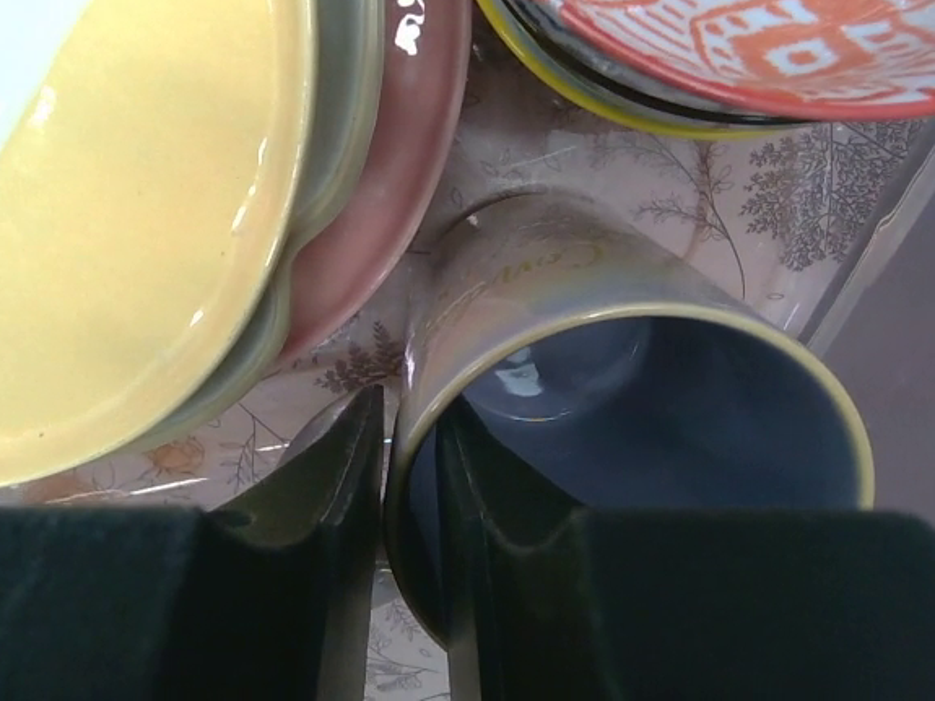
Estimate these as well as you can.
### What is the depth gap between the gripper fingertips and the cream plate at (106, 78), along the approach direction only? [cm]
3.3 centimetres

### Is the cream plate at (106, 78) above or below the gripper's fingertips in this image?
above

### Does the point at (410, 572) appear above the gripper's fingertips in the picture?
no

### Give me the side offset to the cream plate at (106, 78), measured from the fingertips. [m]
0.059 metres left

